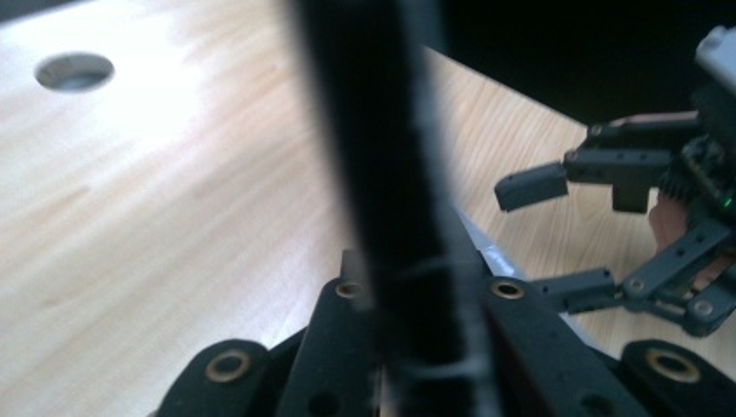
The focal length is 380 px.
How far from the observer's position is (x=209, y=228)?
0.740 feet

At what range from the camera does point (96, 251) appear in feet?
0.673

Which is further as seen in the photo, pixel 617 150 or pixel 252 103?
pixel 252 103

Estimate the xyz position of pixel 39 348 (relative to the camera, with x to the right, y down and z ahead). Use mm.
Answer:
(-153, 65, 173)

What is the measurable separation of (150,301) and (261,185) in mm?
95

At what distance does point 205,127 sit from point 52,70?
0.430 ft

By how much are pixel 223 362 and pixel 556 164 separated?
0.211m

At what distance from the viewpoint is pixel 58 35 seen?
0.307m

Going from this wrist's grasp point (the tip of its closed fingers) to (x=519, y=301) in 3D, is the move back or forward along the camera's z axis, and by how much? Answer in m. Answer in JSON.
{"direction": "back", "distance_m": 0.046}

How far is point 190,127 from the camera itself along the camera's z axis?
0.271m

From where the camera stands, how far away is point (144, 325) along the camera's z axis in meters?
0.187

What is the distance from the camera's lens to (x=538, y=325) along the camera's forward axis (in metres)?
0.060

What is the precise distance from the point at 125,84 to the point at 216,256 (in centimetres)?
17.3

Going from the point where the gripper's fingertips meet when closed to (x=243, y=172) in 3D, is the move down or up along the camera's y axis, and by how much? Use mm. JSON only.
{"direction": "up", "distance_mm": 32}

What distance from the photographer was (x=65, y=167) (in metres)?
0.234

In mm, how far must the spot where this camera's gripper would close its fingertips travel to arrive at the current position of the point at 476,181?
190

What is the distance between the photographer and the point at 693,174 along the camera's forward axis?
0.575 feet

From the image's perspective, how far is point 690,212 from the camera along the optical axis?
0.578 ft

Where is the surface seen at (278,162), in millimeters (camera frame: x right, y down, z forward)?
(-63, -33, 265)

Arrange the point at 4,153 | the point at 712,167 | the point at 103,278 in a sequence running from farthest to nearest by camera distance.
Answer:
the point at 4,153 → the point at 103,278 → the point at 712,167

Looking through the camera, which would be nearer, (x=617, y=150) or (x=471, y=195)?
(x=617, y=150)

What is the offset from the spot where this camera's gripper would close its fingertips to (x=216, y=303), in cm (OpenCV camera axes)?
(-9.1, 4.3, 8.6)

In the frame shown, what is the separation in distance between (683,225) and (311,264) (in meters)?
0.194

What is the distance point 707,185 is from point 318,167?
0.214 metres

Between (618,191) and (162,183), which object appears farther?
(162,183)

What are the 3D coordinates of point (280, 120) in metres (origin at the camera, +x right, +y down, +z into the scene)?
(-0.068, -0.068, 0.290)

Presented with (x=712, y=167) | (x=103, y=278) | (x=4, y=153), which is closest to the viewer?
(x=712, y=167)
